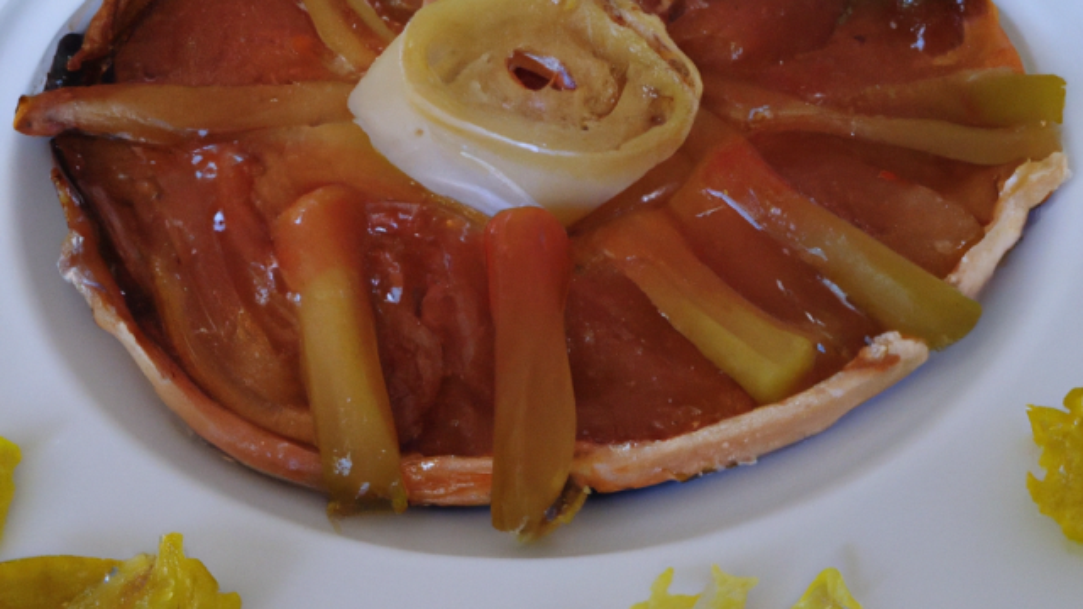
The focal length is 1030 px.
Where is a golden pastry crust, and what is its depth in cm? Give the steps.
Location: (588, 457)
Endpoints: (164, 398), (926, 356)
Span in the image = √((926 − 164)² + (398 − 356)²) = 763 px
True span ≈ 11.8 cm
Depth = focal length × true span ÷ span in the image = 1030 × 11.8 ÷ 763 = 15.9 cm
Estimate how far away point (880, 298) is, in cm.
16.7
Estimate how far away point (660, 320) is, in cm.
17.1
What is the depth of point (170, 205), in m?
0.177
